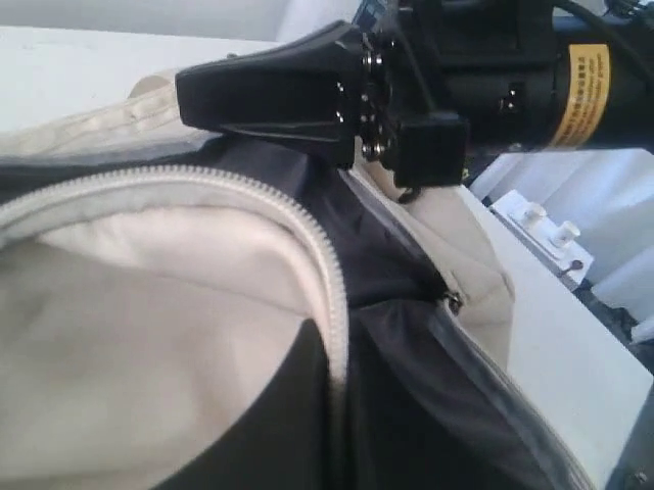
Camera-to-point [509, 173] range (centimeters)? 219.5 cm
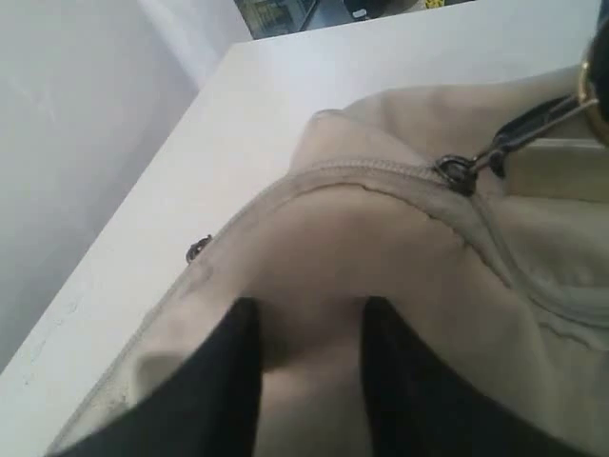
Camera-to-point [128, 252] range (centimeters)? 48.3 cm
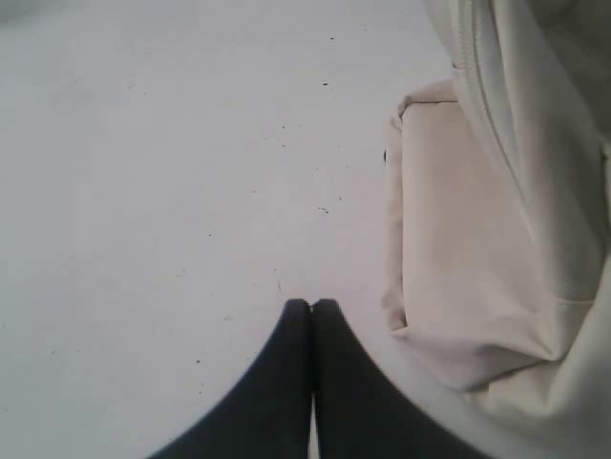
Camera-to-point [534, 396] range (centimeters)? 17.4 cm
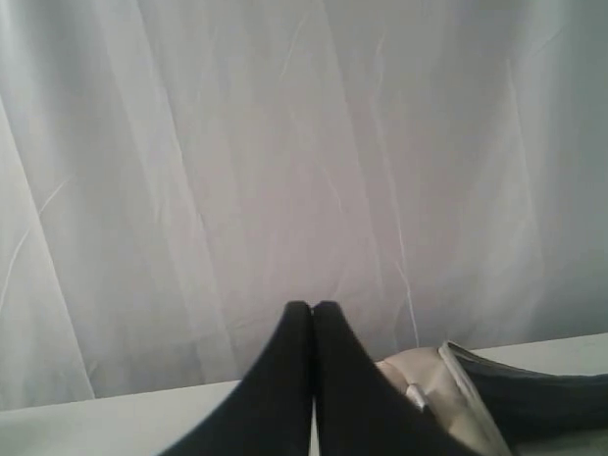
Camera-to-point [256, 18] range (centimeters)? 68.4 cm
